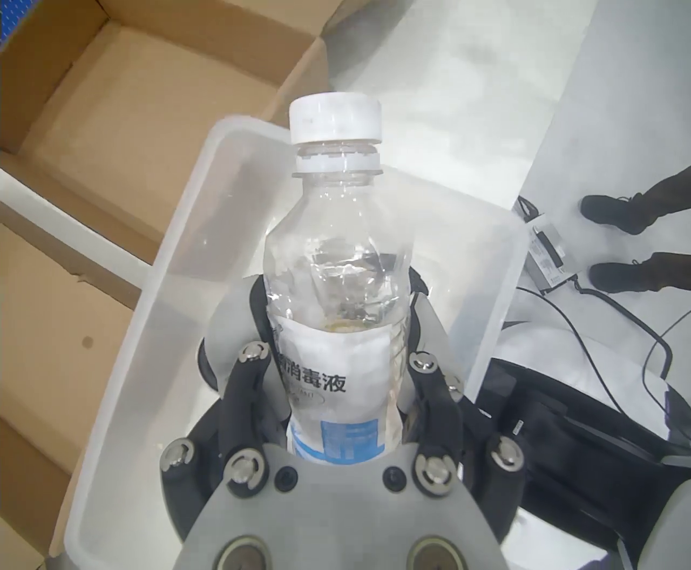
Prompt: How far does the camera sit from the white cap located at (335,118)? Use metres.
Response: 0.084m

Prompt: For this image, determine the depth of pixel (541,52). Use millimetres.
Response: 253mm

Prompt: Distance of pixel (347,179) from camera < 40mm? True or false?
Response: false

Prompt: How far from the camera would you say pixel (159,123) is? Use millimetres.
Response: 256mm

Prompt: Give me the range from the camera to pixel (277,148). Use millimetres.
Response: 166mm

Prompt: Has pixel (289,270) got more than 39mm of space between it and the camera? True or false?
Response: true

